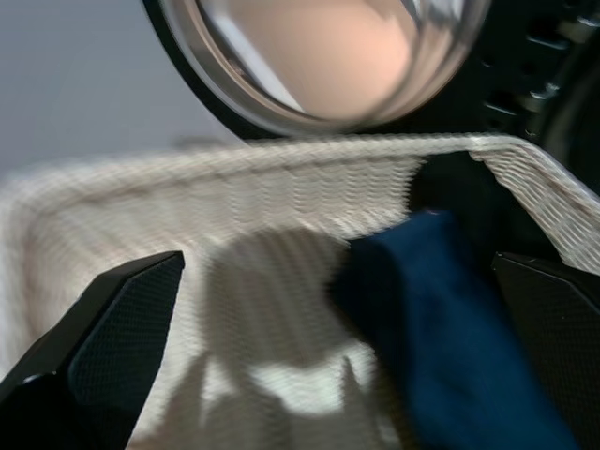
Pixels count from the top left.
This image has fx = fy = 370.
closer to camera (the surface at (75, 311) vs the surface at (272, 315)): surface at (75, 311)
the surface at (127, 285) camera distance (centimeters): 8.1
camera-nearest of the surface at (262, 132) and the surface at (392, 146): surface at (392, 146)
range to the surface at (474, 70) (centimeters): 31.3
direct distance the surface at (50, 269)–the surface at (474, 70) (centimeters): 34.3
camera-to-surface at (50, 269) distance (centimeters): 18.4
